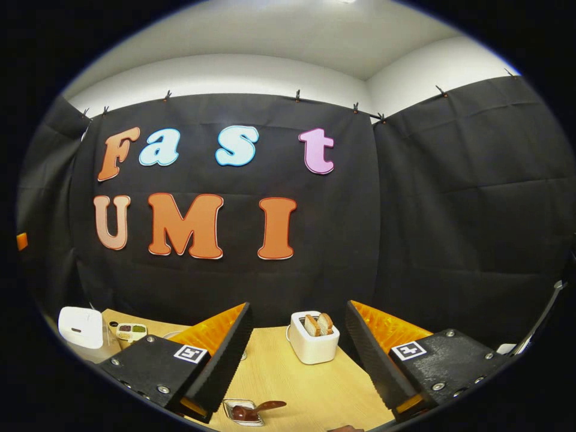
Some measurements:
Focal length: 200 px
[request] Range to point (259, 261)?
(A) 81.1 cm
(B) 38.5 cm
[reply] A
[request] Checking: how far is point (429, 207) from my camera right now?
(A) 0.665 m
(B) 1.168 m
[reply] A
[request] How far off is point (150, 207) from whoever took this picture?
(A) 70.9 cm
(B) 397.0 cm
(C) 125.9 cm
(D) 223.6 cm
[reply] A
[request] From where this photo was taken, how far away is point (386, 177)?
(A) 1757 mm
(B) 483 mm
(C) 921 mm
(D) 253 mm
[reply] C
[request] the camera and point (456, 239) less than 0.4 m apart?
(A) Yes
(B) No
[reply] B
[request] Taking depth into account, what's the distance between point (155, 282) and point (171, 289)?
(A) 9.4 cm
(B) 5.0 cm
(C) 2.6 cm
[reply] A
